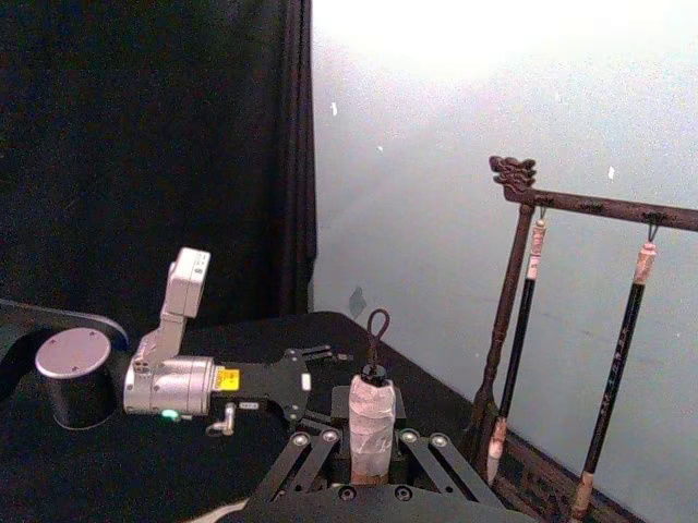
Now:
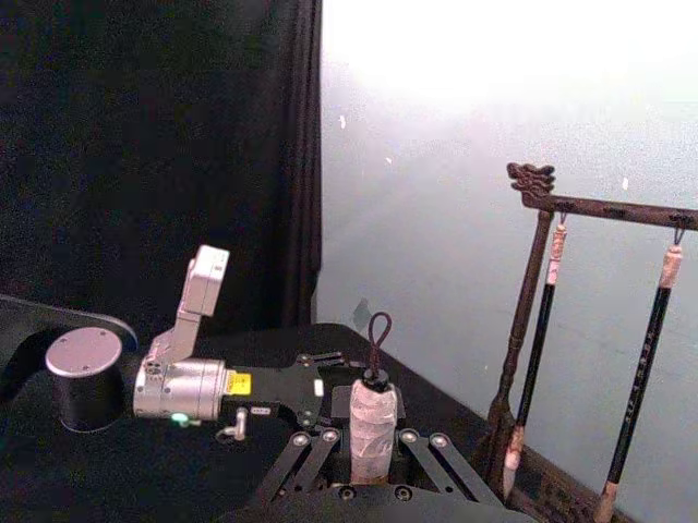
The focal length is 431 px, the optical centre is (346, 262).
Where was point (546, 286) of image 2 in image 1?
[527, 281]
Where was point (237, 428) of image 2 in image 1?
[225, 423]
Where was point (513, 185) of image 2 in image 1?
[495, 179]
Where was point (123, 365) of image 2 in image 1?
[113, 364]
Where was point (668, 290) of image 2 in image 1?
[641, 286]
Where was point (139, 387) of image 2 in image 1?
[128, 385]
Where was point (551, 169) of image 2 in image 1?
[532, 162]
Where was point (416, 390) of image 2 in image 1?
[408, 377]
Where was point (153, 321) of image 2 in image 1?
[152, 315]
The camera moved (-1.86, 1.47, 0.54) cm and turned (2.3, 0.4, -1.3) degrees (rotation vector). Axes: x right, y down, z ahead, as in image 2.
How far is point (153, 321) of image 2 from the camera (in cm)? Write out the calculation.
Match in image 1: (152, 315)
Lens distortion: small
Without the rotation = (152, 315) rotated by (-2.3, -0.4, 1.3) degrees = (146, 328)
Parallax in x = 146 - 153 = -7 px, too small to triangulate
Estimated depth ~ 91.1 cm
